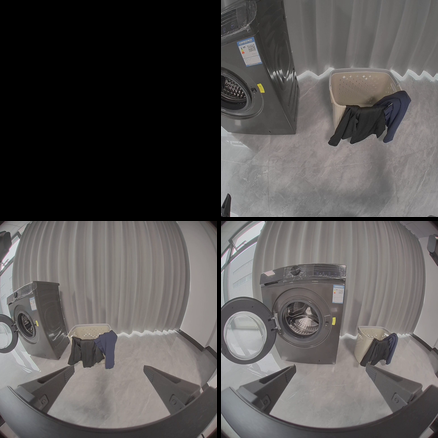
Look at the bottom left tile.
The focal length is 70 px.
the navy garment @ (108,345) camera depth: 57.3 cm.
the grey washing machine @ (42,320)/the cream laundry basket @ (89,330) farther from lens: The cream laundry basket.
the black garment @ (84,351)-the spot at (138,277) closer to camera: The black garment @ (84,351).
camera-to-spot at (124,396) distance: 45.1 cm.
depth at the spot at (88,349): 58.3 cm.
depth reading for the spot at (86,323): 120.7 cm.
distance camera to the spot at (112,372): 66.1 cm.
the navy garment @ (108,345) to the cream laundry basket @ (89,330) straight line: 34.9 cm.
